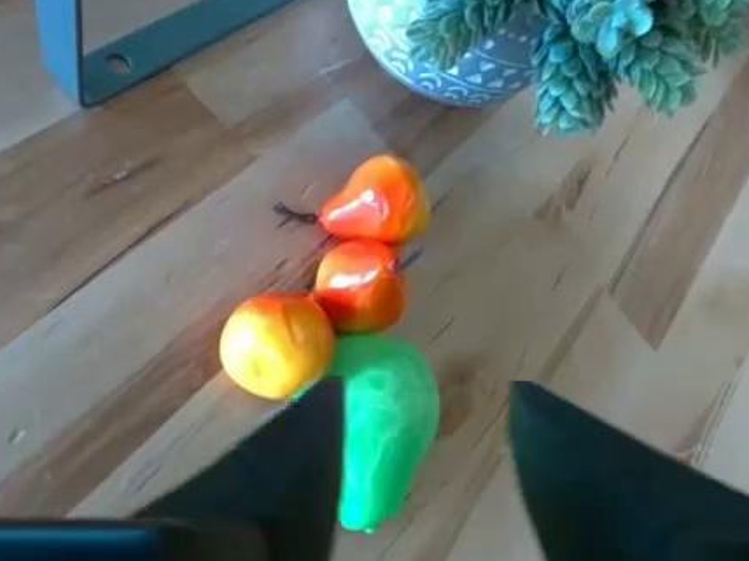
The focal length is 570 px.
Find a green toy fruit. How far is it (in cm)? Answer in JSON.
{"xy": [382, 371], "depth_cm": 17.3}
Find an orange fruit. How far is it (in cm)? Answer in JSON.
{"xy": [277, 332], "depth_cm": 15.7}
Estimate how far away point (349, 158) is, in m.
0.212
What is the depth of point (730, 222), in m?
0.316
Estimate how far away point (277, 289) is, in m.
0.188
